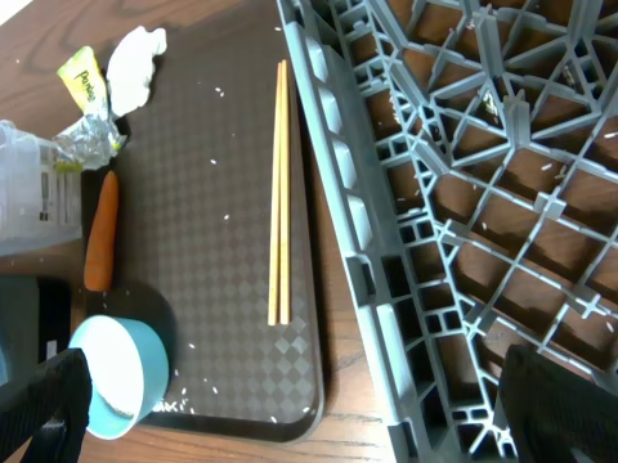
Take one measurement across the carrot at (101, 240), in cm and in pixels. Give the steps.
Real size ≈ 13.7 cm
Endpoints: (96, 291), (109, 171)
Size in pixels = √((109 − 96)² + (291 − 171)²) = 121 px
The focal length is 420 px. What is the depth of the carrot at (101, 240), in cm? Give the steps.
Distance from the camera = focal length × real size / size in pixels = 420 × 13.7 / 121 = 47.6 cm
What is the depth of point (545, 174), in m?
0.283
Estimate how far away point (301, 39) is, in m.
0.273
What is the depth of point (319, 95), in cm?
27.8
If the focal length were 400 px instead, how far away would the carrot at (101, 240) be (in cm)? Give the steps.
Distance from the camera = focal length × real size / size in pixels = 400 × 13.7 / 121 = 45.3 cm
